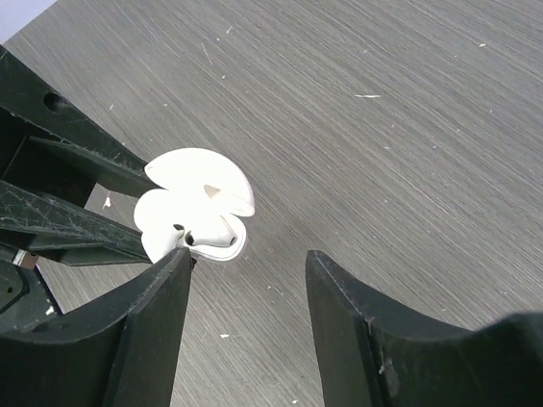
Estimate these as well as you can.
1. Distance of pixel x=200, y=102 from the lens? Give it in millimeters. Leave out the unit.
418
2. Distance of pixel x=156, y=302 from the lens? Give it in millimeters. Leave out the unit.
99
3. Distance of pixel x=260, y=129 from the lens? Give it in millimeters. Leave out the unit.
394
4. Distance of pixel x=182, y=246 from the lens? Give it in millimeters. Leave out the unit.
153
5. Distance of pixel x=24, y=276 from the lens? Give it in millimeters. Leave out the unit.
374
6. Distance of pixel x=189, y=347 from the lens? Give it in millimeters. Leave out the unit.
328
